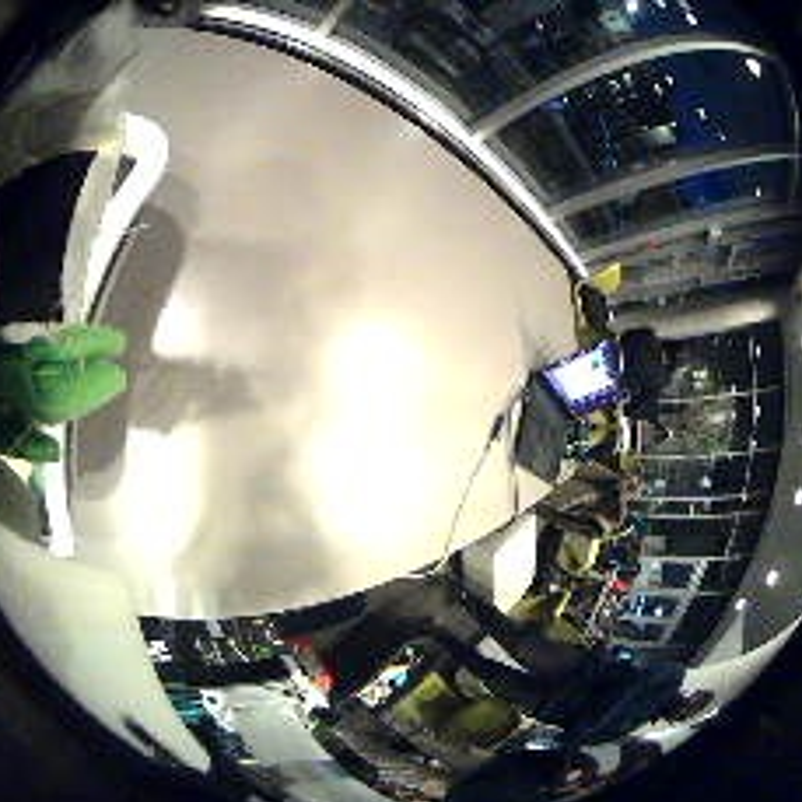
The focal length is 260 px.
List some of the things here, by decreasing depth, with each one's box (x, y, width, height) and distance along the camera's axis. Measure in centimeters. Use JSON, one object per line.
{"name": "yellow chair", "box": [585, 410, 35, 38], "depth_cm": 302.4}
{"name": "yellow chair", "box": [557, 532, 45, 46], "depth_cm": 211.6}
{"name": "black office chair", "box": [574, 284, 39, 52], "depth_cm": 194.8}
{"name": "yellow chair", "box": [588, 263, 35, 35], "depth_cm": 190.1}

